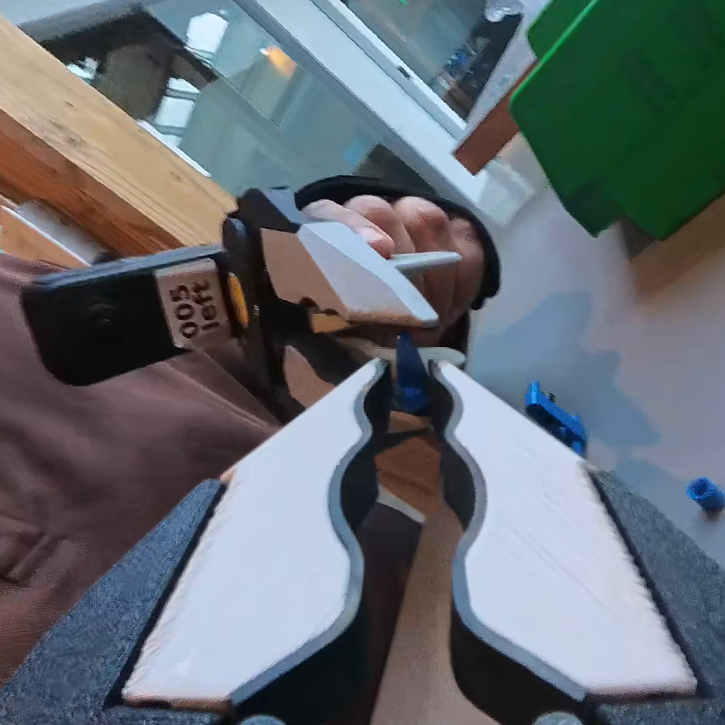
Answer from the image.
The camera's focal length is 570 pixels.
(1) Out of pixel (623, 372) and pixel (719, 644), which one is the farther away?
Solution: pixel (623, 372)
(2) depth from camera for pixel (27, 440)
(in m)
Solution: 0.314 metres
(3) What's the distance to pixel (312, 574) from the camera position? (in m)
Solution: 0.076 metres
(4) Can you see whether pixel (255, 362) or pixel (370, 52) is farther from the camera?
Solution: pixel (370, 52)
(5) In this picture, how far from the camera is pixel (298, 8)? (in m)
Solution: 4.767 metres
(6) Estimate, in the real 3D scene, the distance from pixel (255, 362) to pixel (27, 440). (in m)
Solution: 0.139 metres
